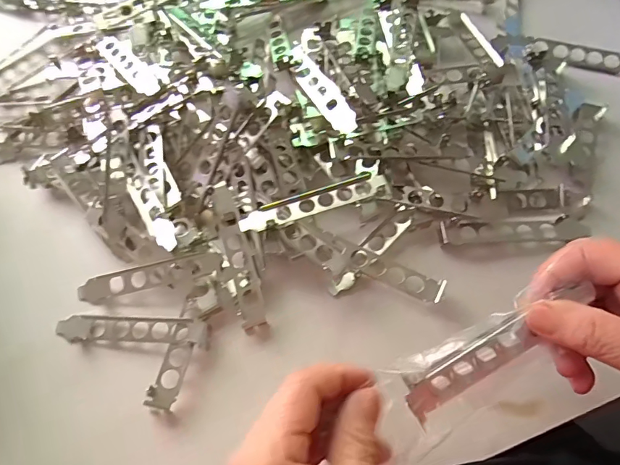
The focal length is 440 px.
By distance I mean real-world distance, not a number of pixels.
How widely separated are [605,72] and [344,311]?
33.6cm

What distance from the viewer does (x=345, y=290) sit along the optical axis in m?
0.341

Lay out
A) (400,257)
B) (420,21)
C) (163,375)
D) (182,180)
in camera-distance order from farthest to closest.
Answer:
(420,21) → (182,180) → (400,257) → (163,375)

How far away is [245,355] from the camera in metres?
0.328

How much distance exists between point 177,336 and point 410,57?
317mm

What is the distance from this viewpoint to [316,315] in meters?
0.339

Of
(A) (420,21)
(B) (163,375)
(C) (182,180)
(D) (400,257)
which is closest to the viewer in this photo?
(B) (163,375)

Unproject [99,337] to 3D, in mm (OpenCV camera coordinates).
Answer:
(-160, 80, 333)

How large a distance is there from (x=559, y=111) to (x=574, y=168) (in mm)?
54

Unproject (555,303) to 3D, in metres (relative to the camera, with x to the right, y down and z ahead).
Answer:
(0.135, 0.039, 0.239)

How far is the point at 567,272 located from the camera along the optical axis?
24.8 cm

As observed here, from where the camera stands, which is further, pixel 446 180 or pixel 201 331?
pixel 446 180

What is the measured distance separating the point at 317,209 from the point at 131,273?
155 mm

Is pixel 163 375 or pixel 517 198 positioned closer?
pixel 163 375

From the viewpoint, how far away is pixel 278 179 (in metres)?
0.363

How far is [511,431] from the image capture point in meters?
0.298

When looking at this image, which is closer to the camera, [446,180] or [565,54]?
[446,180]

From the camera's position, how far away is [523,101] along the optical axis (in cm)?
38.9

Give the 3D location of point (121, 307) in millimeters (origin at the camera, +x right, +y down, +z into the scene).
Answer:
(-149, 59, 344)

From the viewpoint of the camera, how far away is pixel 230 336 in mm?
331

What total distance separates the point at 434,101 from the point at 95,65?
318mm

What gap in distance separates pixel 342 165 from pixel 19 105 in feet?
1.066

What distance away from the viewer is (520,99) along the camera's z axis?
0.390m
